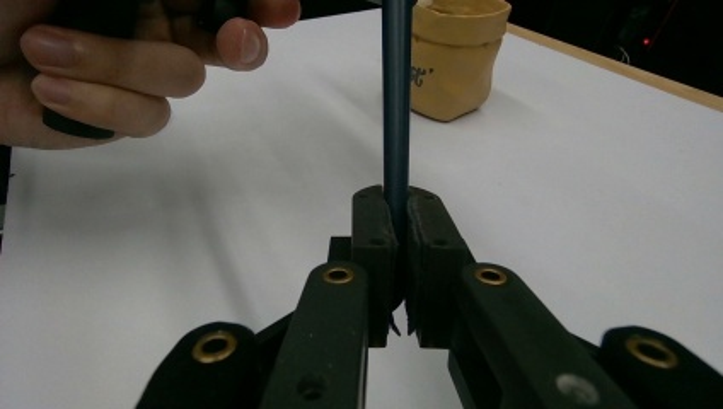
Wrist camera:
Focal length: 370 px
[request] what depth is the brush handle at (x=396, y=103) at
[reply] 8.0 centimeters
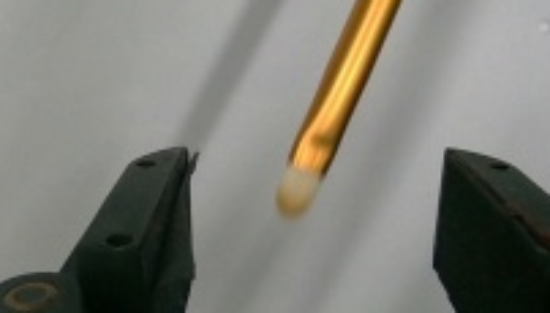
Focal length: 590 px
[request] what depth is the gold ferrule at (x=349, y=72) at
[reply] 15.3 centimeters
